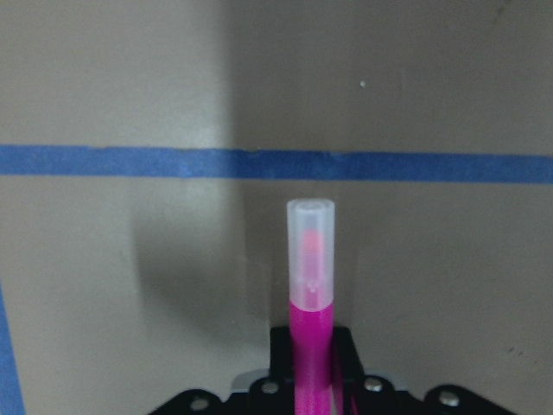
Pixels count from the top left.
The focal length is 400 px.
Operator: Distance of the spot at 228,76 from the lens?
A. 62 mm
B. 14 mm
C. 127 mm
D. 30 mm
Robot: C. 127 mm
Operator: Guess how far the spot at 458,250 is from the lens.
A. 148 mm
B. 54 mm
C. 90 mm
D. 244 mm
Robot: A. 148 mm
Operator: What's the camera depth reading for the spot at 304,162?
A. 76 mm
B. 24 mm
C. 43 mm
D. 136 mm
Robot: D. 136 mm
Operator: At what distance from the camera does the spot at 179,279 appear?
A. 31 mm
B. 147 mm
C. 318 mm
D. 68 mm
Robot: B. 147 mm
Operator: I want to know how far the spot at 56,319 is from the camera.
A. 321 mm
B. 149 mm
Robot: B. 149 mm
